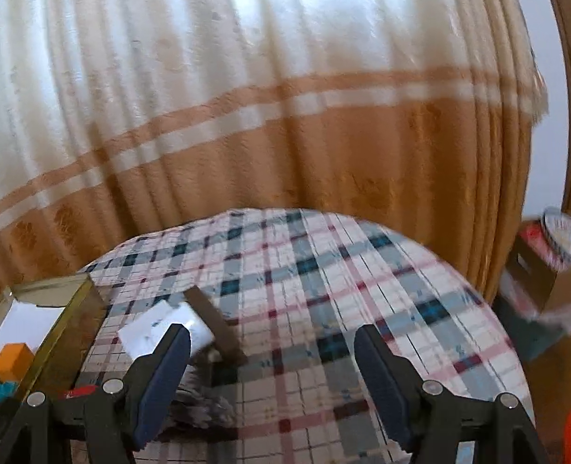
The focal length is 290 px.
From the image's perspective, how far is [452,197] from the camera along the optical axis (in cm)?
55.8

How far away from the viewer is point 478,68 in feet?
1.30

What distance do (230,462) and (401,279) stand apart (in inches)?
7.68

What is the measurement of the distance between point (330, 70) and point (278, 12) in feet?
0.50

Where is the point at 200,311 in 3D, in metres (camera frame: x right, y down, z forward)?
(-0.071, 0.066, 0.226)

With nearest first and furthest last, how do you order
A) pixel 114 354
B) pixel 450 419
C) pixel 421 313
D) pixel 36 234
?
1. pixel 450 419
2. pixel 421 313
3. pixel 114 354
4. pixel 36 234

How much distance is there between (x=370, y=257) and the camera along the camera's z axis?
273 mm

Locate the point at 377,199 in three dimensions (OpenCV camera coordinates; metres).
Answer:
(0.194, -0.070, 0.585)

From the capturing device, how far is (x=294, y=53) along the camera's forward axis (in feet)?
1.29

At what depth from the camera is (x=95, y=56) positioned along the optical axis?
0.35 meters

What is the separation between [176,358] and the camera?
0.296 feet

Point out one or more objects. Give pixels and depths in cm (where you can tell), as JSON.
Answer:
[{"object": "dark wooden block", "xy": [216, 321], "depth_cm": 21.2}, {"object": "charger", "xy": [160, 328]}, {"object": "round tin", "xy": [570, 237]}]

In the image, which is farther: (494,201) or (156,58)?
(494,201)

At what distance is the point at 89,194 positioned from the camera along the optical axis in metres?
0.46

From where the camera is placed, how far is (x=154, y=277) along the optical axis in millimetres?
335

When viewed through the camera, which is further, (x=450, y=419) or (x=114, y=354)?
(x=114, y=354)

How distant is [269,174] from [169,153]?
169mm

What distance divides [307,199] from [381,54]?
0.31 meters
